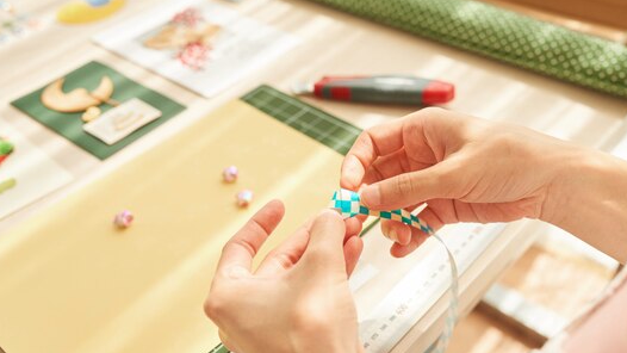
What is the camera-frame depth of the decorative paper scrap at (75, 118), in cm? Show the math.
Edges: (11, 103), (185, 107)
Actual size across the line of sight ≈ 23.9 cm
Apparent size = sqrt((185 - 11)^2 + (107 - 103)^2) = 174 px
Focal length ≈ 640 px
Distance = focal length * actual size / apparent size = 640 * 23.9 / 174 = 87.9 cm
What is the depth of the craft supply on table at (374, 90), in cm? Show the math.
Edges: (298, 89), (453, 98)
Actual size across the line of sight ≈ 21.0 cm
Apparent size = sqrt((453 - 298)^2 + (98 - 89)^2) = 155 px
Distance = focal length * actual size / apparent size = 640 * 21.0 / 155 = 86.7 cm
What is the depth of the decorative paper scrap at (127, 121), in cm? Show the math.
Edges: (83, 128), (161, 112)
Actual size across the line of sight ≈ 10.7 cm
Apparent size = sqrt((161 - 83)^2 + (128 - 112)^2) = 80 px
Distance = focal length * actual size / apparent size = 640 * 10.7 / 80 = 85.6 cm
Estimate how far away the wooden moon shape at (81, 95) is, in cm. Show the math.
Edges: (40, 95), (112, 93)
Actual size across the line of sight ≈ 9.9 cm
Apparent size = sqrt((112 - 40)^2 + (95 - 93)^2) = 72 px
Distance = focal length * actual size / apparent size = 640 * 9.9 / 72 = 88.0 cm
